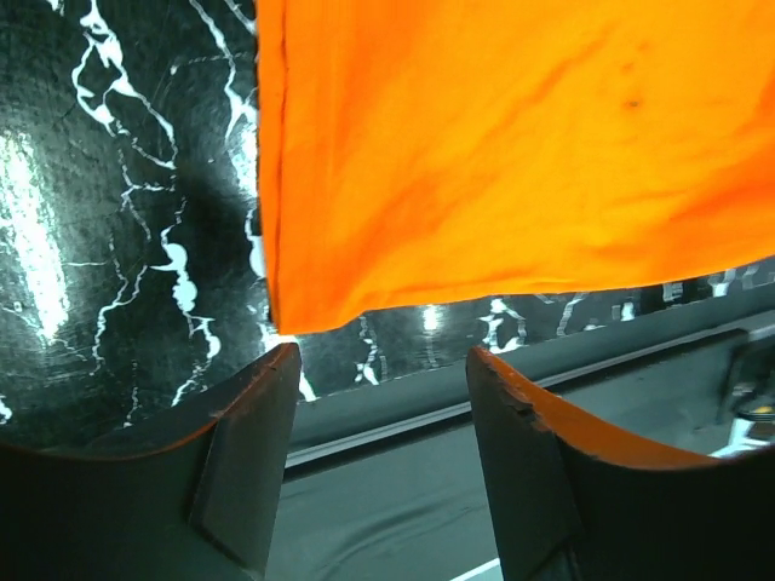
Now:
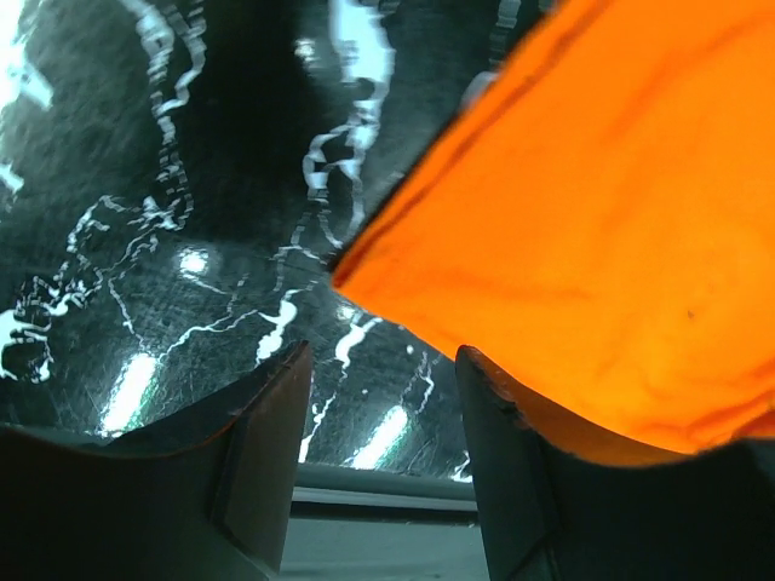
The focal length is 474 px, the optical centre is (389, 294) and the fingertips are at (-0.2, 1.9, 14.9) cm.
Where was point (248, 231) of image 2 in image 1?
[80, 194]
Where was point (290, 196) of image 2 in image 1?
[94, 144]
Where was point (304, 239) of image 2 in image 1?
[135, 175]
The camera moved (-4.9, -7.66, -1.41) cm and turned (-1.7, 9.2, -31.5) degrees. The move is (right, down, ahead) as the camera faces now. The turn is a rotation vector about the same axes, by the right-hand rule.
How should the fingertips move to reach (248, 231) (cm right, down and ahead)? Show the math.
Match in image 1: (80, 194)
Lens distortion: small
Without the rotation = (80, 194) rotated by (1.7, -9.2, 31.5) degrees = (78, -21)
Disparity in y = -21 − 231 = -252 px
Pixels from centre = -21 − 294 = -315 px
Depth = (focal length × move down − pixels from centre × move ahead) / disparity = (474 × (-7.66) − (-315) × (-1.41)) / (-252) = (-3630.84 − 444.15) / (-252) = -4074.99 / (-252) = 16.2 cm
Right of the camera = (x − centre x) × depth / focal length = (248 − 389) × 16.2 / 474 = -4.8 cm
Down from the camera = (y − centre y) × depth / focal length = (231 − 294) × 16.2 / 474 = -2.2 cm
From the fingertips = (right, down, depth) − fingertips = (-4.8, -2.2, 16.2) − (-0.2, 1.9, 14.9) = (-4.6, -4.1, 1.3) cm
Between the fingers? no
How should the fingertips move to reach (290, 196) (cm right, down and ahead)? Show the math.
Match in image 1: (94, 144)
Lens distortion: small
Without the rotation = (94, 144) rotated by (1.7, -9.2, 31.5) degrees = (122, -58)
Disparity in y = -58 − 196 = -254 px
Pixels from centre = -58 − 294 = -352 px
Depth = (focal length × move down − pixels from centre × move ahead) / disparity = (474 × (-7.66) − (-352) × (-1.41)) / (-254) = (-3630.84 − 496.32) / (-254) = -4127.16 / (-254) = 16.2 cm
Right of the camera = (x − centre x) × depth / focal length = (290 − 389) × 16.2 / 474 = -3.4 cm
Down from the camera = (y − centre y) × depth / focal length = (196 − 294) × 16.2 / 474 = -3.3 cm
From the fingertips = (right, down, depth) − fingertips = (-3.4, -3.3, 16.2) − (-0.2, 1.9, 14.9) = (-3.2, -5.2, 1.3) cm
Between the fingers? no
